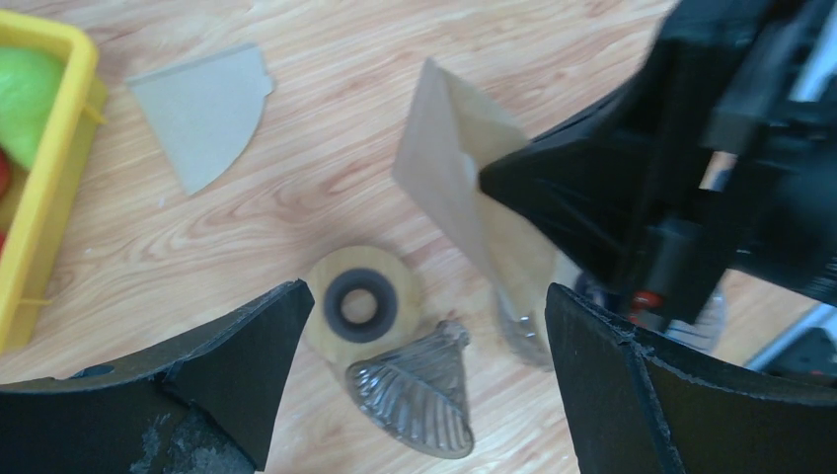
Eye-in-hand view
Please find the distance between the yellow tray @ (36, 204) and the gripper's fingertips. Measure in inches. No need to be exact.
approximately 12 in

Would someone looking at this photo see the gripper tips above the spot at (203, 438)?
yes

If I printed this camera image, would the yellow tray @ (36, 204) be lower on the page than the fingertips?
no

